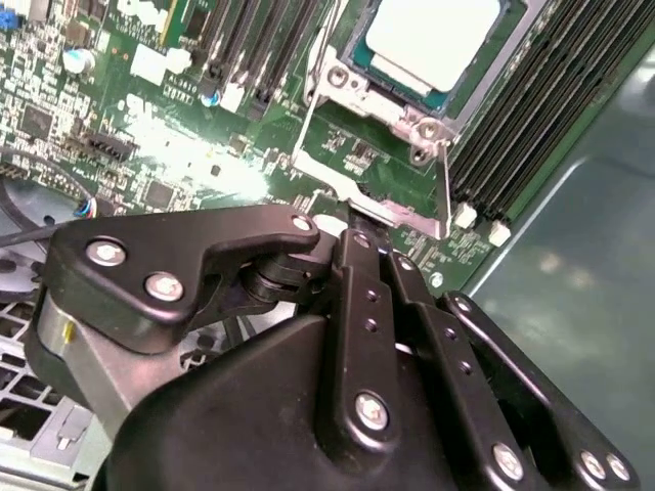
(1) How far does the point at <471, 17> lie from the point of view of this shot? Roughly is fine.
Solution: Roughly 16 cm.
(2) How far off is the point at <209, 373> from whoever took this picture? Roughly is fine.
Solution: Roughly 6 cm.
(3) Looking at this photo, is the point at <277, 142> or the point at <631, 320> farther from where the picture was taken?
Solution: The point at <277, 142>.
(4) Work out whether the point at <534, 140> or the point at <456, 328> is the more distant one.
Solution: The point at <534, 140>.
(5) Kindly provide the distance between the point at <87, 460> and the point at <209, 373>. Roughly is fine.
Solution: Roughly 13 cm.
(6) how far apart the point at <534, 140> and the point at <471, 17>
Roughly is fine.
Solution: Roughly 6 cm.
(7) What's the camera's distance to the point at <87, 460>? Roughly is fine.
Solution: Roughly 15 cm.
